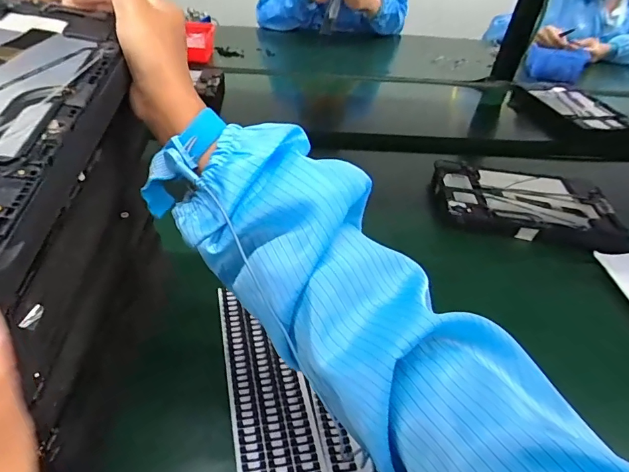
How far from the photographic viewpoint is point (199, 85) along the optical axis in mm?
860

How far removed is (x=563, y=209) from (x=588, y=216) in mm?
33

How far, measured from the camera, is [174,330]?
39.6cm

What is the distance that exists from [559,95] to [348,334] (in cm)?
107.1

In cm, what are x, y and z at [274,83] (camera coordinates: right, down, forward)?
(-12.9, -47.9, 133.6)

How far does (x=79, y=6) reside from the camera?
0.279m

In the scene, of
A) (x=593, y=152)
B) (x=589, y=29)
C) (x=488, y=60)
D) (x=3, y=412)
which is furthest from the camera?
(x=589, y=29)

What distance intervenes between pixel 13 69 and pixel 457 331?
277 mm

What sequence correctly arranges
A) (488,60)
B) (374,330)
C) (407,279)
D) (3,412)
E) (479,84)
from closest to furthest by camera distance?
(3,412) < (374,330) < (407,279) < (479,84) < (488,60)

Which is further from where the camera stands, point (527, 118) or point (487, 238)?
point (527, 118)

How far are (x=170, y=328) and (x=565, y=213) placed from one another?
0.575 metres

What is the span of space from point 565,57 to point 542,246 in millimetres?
816

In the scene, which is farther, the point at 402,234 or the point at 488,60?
the point at 488,60

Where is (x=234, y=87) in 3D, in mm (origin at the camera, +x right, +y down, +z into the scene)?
(-259, -474, 1345)

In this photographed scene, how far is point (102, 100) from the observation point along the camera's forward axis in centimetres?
22.9

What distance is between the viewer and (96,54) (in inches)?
9.47

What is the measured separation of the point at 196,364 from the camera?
38.8 centimetres

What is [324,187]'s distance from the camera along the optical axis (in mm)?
241

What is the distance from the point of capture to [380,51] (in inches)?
54.54

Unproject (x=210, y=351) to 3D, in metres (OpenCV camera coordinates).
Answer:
(-0.100, 0.110, 0.398)

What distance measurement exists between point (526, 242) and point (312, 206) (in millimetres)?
475

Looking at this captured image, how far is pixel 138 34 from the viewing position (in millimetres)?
253
